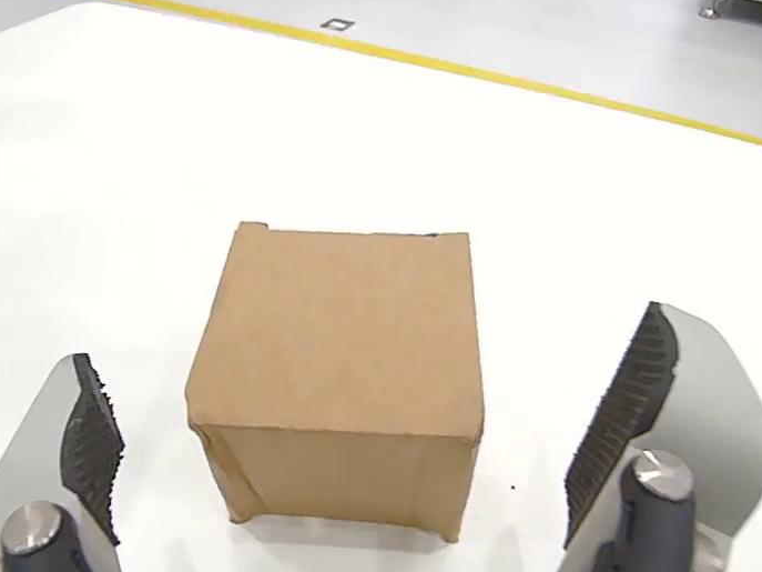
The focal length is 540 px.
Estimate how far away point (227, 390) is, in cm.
15.4
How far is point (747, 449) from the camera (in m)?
0.08
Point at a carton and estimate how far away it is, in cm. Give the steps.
Position in the image: (337, 372)
Opposite edges: (189, 374), (482, 388)
Apparent span = √((482 - 189)² + (388 - 374)²) = 293 px
True span ≈ 8.5 cm
Distance = focal length · true span / apparent span = 540 · 8.5 / 293 = 15.7 cm
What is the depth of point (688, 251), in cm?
30.9
